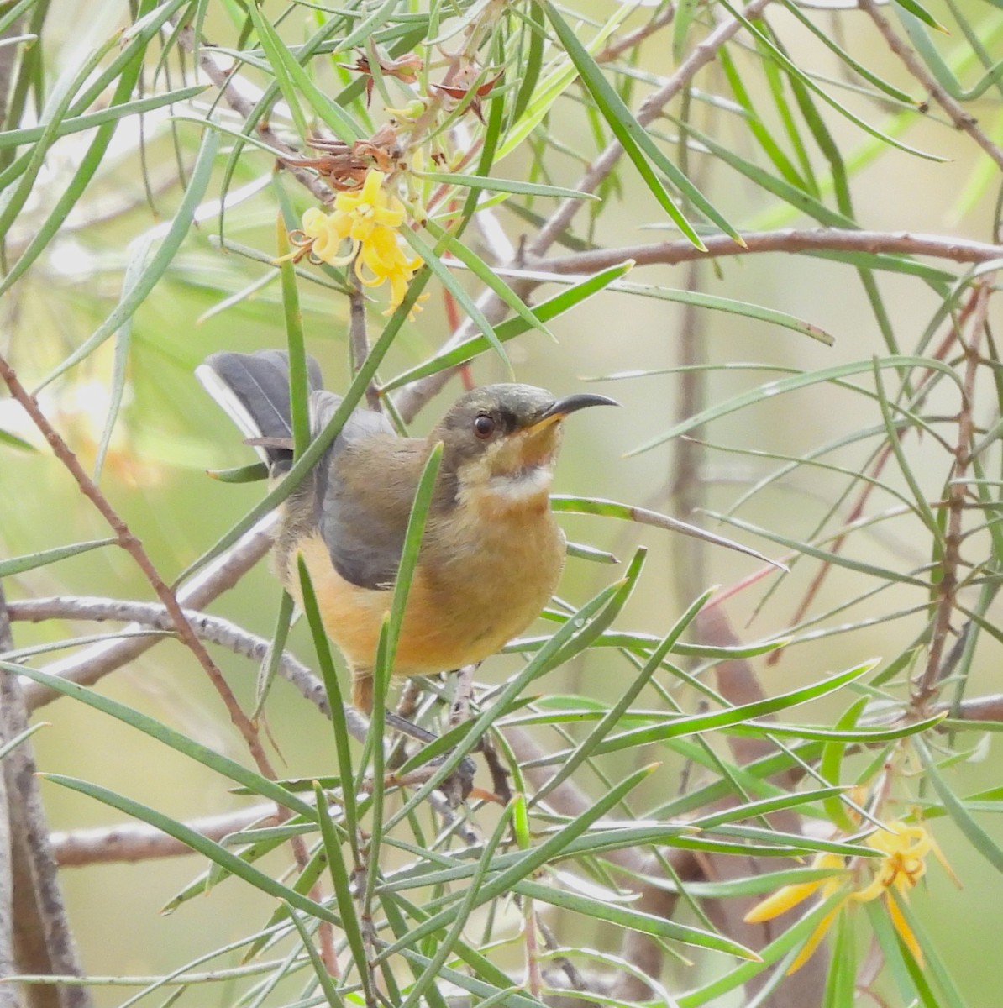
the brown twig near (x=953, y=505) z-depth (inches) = 12.7
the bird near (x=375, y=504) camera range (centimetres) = 44.1
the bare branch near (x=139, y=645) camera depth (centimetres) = 39.6
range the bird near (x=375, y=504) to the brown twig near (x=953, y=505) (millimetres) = 158
